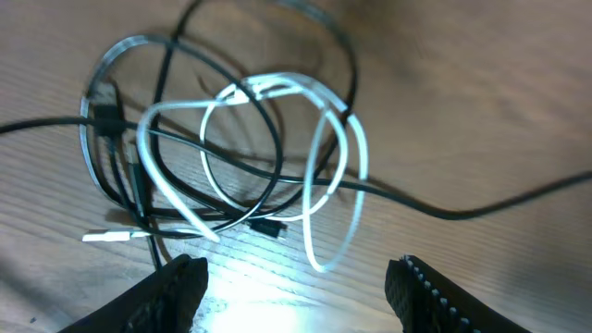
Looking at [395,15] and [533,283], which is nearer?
[395,15]

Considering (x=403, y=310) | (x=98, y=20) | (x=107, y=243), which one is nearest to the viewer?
(x=403, y=310)

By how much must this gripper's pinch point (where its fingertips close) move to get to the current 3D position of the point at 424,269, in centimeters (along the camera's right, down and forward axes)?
(3.5, -0.6, -1.4)

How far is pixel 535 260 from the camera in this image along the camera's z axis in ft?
0.794

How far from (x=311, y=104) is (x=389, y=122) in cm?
5.7

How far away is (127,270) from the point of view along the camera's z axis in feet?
0.706

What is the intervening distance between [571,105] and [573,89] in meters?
0.012

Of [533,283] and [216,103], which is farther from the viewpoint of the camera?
[533,283]

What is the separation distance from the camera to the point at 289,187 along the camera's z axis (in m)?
0.214

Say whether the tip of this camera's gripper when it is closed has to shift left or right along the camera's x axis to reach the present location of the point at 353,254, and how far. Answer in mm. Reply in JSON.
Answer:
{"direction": "right", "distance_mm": 43}

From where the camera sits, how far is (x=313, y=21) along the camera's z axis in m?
0.194

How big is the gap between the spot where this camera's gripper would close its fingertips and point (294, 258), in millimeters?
133

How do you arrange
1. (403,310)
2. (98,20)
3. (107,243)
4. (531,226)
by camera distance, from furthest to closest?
(531,226) > (107,243) > (98,20) > (403,310)

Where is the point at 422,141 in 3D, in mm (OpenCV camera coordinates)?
(89, -18, 215)

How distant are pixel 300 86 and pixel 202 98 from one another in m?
0.065

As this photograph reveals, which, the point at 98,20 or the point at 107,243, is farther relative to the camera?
the point at 107,243

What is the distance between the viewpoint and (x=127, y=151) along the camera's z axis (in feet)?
0.656

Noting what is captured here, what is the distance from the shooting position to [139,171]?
7.97 inches

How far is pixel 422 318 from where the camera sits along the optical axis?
81 mm

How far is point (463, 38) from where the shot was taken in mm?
205

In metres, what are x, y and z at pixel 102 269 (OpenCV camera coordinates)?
(-0.141, 0.074, 0.213)

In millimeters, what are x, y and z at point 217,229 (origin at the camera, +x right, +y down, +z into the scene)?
(-56, 44, 211)

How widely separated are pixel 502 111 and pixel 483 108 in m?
0.015

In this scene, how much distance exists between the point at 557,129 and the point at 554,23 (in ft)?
0.247

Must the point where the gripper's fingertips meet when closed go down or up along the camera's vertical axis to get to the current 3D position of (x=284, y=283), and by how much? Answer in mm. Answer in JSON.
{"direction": "down", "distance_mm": 55}

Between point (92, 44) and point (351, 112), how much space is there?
0.171 metres

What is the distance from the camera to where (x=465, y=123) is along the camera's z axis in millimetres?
215
